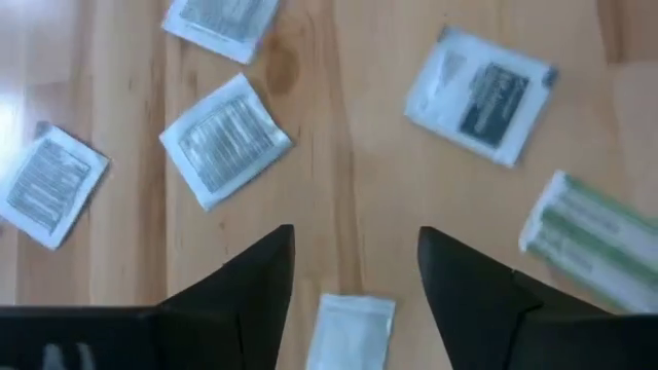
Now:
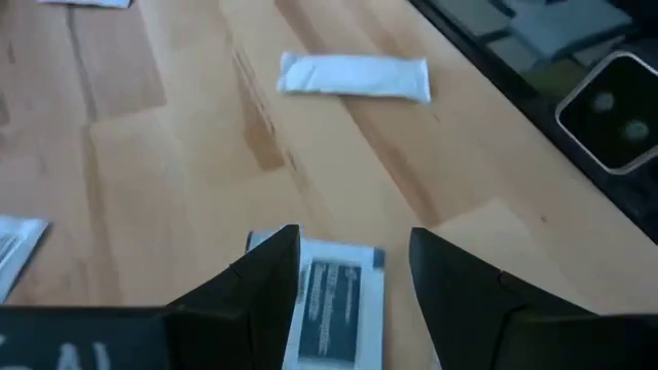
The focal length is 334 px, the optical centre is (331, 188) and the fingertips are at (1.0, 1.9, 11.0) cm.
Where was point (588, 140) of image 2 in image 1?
out of view
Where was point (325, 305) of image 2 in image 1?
[489, 101]
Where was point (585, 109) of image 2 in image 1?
out of view
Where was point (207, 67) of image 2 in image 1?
out of view
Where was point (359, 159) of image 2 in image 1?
out of view
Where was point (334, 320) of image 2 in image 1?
[493, 113]
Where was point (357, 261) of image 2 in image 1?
[528, 76]
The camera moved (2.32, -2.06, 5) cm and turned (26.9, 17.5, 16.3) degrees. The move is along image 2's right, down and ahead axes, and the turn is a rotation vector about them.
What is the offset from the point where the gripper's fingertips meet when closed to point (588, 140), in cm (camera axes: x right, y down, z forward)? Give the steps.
In image 1: out of view, so can't triangulate
Estimated depth ≈ 16.4 cm
Right of the camera ≈ 12.8 cm
Down from the camera ≈ -2.4 cm
Offset = (right, down, depth) - fingertips = (12.8, -2.4, 16.4) - (1.0, 1.9, 11.0) = (11.8, -4.3, 5.4) cm
Is that point where the fingertips would close? no
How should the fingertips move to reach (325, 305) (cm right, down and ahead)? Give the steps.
In image 1: (489, 101)
Lens distortion: small
Corrected for the turn = (489, 101) rotated by (-26.9, -17.5, -16.3) degrees = (368, 238)
Disparity in y = 238 - 305 = -67 px
Pixels from centre = 238 - 188 = 50 px
Depth = (focal length · move down - pixels from centre · move ahead) / disparity = (334 · (-2.06) - 50 · 5) / (-67) = (-688.04 - 250) / (-67) = -938.04 / (-67) = 14.0 cm
Right of the camera = (x - centre x) · depth / focal length = (325 - 331) · 14.0 / 334 = -0.3 cm
Down from the camera = (y - centre y) · depth / focal length = (305 - 188) · 14.0 / 334 = 4.9 cm
Offset = (right, down, depth) - fingertips = (-0.3, 4.9, 14.0) - (1.0, 1.9, 11.0) = (-1.3, 3.0, 3.0) cm
Is that point where the fingertips would close? no
